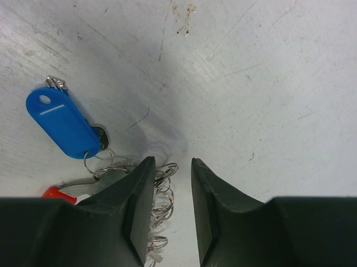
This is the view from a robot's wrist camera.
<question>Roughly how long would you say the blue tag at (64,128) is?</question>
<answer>From one end to the other, the blue tag at (64,128) is roughly 1.9 in.</answer>
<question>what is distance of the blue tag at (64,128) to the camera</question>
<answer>The blue tag at (64,128) sits 4.7 in from the camera.</answer>
